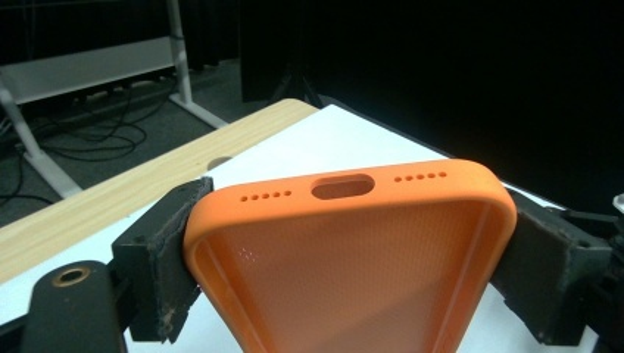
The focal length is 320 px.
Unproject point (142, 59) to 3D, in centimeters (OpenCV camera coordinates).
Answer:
(-82.1, -56.6, 153.1)

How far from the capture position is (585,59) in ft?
2.250

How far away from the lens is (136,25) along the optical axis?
5.124 feet

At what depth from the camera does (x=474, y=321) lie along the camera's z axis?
30.6 cm

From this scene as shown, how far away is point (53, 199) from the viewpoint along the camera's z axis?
1.208 m

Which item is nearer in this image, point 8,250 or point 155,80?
point 8,250

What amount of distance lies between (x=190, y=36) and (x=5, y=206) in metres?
1.329

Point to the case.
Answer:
[346,258]

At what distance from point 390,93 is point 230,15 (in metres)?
1.504

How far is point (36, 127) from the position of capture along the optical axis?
1.509 m

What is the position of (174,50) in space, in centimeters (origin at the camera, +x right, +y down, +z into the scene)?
(-69.0, -63.1, 159.2)

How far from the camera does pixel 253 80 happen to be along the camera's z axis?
5.204ft

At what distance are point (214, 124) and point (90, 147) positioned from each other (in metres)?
0.566

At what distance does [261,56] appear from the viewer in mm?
1526

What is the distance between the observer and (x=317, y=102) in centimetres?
162.0

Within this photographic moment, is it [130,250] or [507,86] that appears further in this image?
[507,86]

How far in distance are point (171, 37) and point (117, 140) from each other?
0.567 metres

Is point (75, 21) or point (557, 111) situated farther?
point (75, 21)
